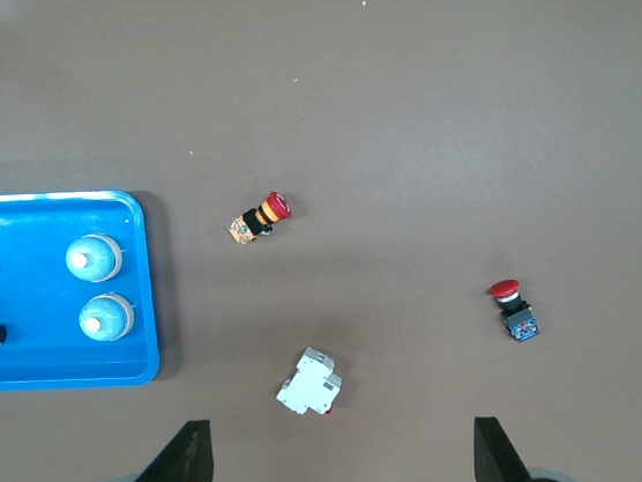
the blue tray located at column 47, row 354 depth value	63 cm.
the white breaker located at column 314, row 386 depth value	59 cm.
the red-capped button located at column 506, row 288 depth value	57 cm.
